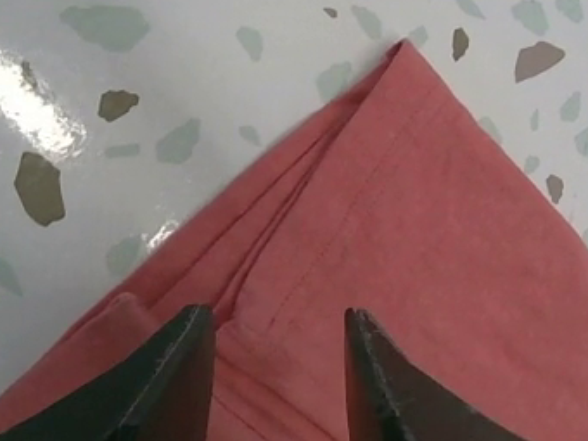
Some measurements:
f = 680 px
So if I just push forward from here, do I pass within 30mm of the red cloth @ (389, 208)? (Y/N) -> N.
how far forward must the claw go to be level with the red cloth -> 75mm.
